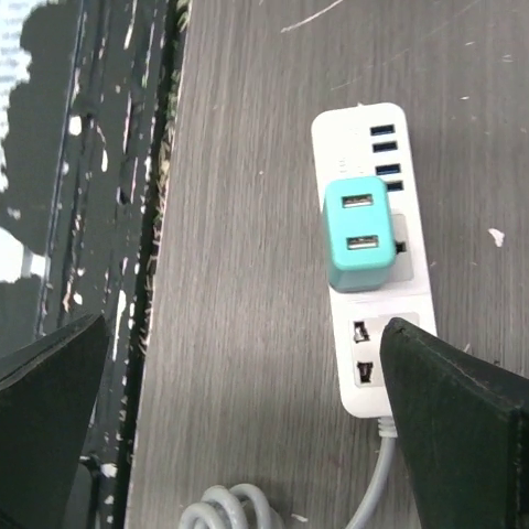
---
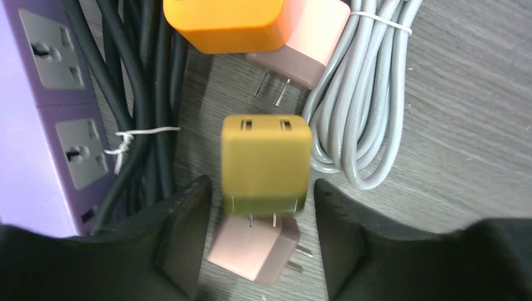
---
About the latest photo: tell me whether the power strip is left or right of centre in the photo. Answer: left
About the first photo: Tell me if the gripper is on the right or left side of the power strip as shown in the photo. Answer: left
